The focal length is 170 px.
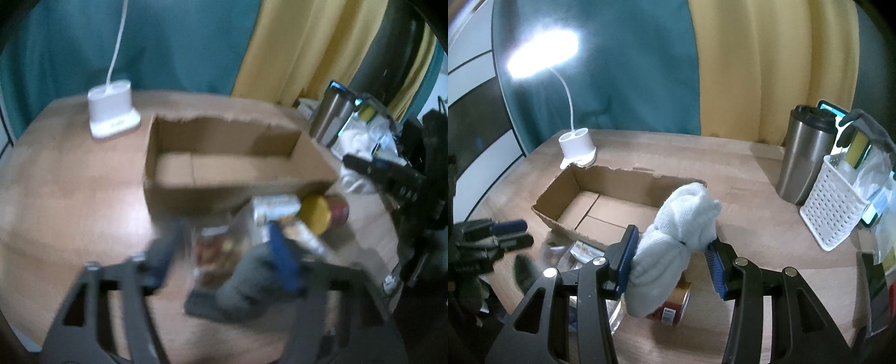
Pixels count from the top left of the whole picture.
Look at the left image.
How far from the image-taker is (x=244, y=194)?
179 millimetres

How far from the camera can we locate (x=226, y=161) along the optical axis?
275 mm

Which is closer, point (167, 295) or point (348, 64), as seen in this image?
point (167, 295)

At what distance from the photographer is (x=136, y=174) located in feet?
0.726

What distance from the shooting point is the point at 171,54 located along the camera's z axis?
333 millimetres

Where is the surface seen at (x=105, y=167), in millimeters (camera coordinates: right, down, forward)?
(-177, -22, 214)

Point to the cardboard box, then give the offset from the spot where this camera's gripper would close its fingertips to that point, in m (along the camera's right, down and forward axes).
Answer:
[224, 168], offset (0.001, -0.056, 0.135)

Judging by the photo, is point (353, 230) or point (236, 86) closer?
point (353, 230)

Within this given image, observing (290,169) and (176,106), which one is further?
(176,106)

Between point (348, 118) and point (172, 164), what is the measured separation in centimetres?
42.3

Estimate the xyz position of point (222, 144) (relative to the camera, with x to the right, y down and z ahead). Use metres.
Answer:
(-0.003, -0.059, 0.269)

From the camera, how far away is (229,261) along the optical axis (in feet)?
0.512

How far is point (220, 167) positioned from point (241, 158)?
0.046 m

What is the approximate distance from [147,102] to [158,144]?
0.201 meters

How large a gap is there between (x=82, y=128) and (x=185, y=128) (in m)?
0.240

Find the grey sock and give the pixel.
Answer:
(246, 288)

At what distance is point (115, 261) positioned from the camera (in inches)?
5.63

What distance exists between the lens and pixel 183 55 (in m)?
0.342

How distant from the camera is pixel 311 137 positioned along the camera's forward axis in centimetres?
42.1
